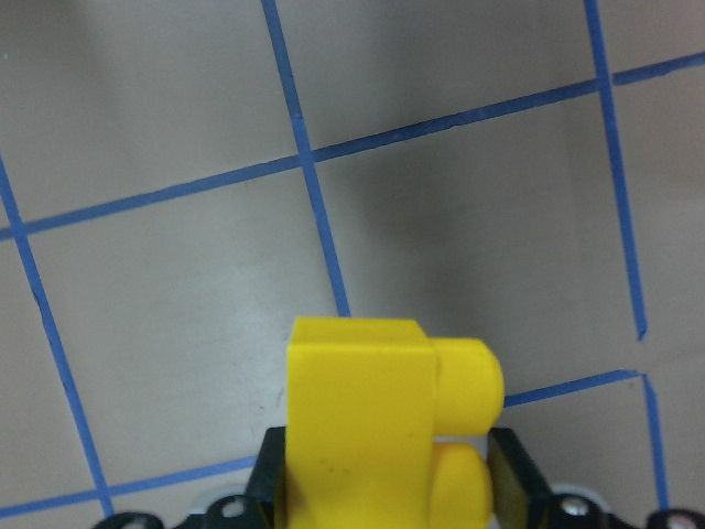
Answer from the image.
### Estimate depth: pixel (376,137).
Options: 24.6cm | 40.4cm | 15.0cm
40.4cm

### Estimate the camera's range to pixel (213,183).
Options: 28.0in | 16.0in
16.0in

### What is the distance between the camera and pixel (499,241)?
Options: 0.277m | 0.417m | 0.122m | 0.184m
0.417m

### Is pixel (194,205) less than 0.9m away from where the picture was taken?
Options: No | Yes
Yes

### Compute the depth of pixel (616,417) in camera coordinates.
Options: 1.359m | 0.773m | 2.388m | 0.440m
0.440m

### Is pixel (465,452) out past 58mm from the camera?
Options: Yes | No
Yes

